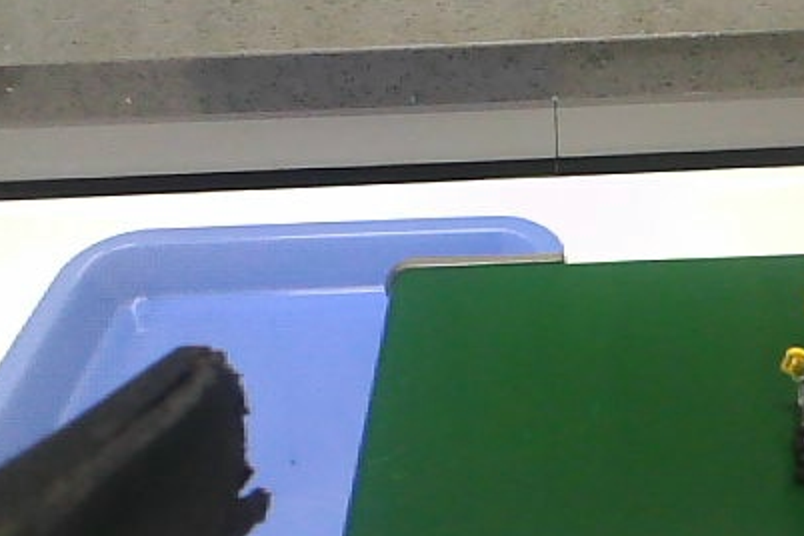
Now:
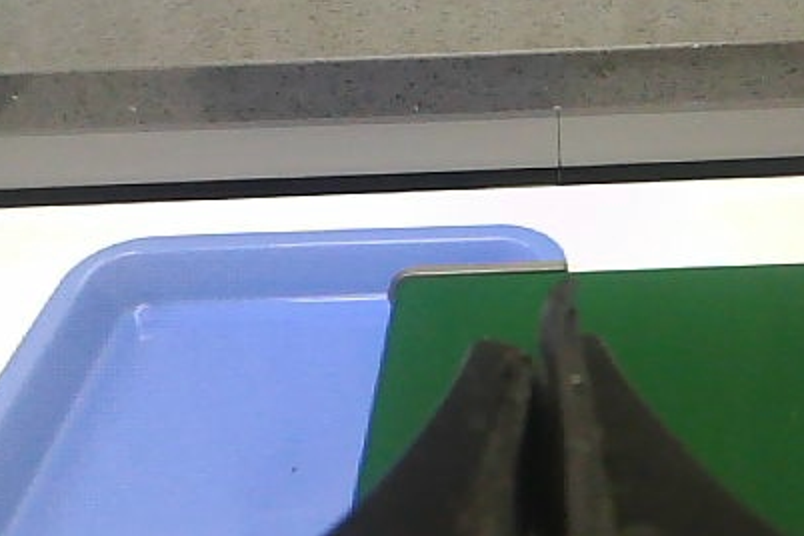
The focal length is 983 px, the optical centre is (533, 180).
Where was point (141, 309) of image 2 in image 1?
[138, 302]
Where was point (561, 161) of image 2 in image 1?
[558, 151]
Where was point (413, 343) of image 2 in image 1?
[410, 335]
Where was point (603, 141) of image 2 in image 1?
[600, 131]
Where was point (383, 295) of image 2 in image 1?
[380, 287]
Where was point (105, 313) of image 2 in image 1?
[102, 305]
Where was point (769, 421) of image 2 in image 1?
[767, 412]
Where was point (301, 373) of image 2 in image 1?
[298, 365]
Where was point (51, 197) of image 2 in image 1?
[47, 189]
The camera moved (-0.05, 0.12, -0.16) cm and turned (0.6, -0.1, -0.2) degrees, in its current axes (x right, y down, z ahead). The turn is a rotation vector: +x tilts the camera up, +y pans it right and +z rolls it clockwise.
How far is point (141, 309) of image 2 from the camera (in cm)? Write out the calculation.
Match in image 1: (138, 302)
Lens distortion: small
With the camera's turn undone = (138, 302) rotated by (-0.6, 0.1, 0.2) degrees = (139, 311)
Shift in x = 139 - 141 = -2 px, too small to triangulate
Depth: about 52.1 cm
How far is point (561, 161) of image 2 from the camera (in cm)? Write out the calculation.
Match in image 1: (558, 151)
Lens distortion: small
With the camera's turn undone = (558, 151) rotated by (-0.6, 0.1, 0.2) degrees = (560, 161)
Shift in x = 560 - 561 = -1 px, too small to triangulate
Depth: about 60.6 cm
